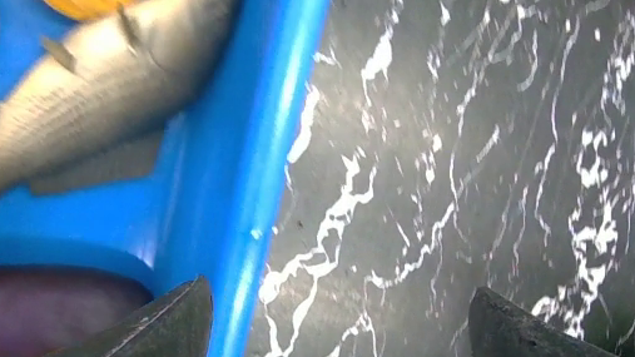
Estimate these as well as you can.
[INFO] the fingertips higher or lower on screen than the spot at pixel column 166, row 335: Higher.
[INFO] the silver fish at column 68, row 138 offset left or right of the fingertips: 13.9 cm left.
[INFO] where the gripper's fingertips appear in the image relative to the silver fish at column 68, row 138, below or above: Below.
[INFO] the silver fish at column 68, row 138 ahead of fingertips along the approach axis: 12.6 cm.
